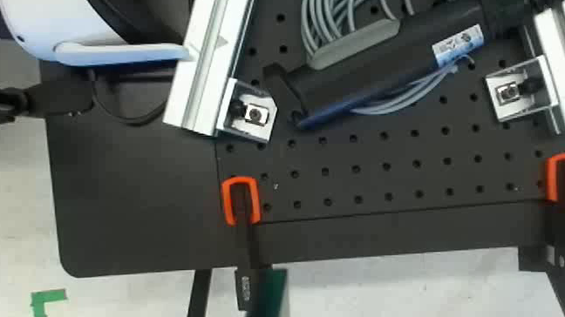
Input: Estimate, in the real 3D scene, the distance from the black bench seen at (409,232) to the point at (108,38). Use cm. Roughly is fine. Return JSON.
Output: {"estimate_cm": 29}
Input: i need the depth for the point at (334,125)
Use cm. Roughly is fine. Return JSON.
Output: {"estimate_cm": 55}
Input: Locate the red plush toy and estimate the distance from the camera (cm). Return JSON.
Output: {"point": null, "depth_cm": null}
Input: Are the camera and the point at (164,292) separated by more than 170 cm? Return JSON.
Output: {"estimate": false}
